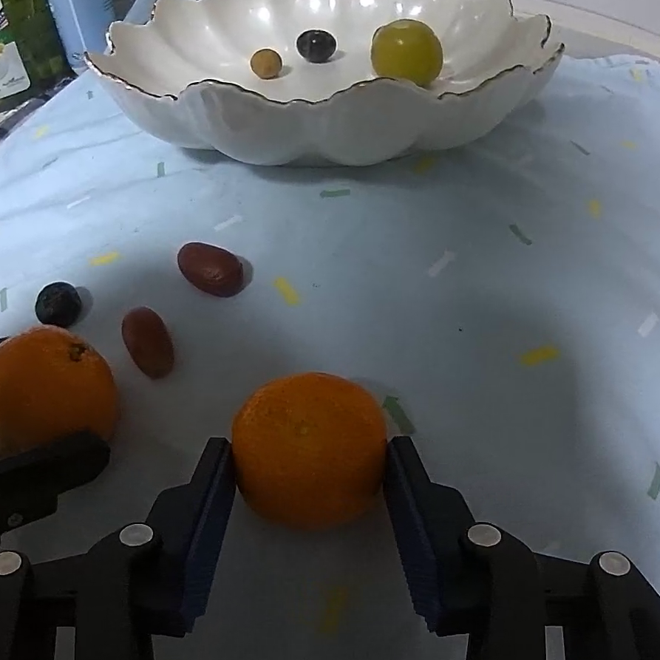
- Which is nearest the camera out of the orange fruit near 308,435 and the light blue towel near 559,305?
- The orange fruit
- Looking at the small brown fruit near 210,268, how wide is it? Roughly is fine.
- 2 cm
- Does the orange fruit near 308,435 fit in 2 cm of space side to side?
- No
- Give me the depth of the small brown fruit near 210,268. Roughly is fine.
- 18 cm
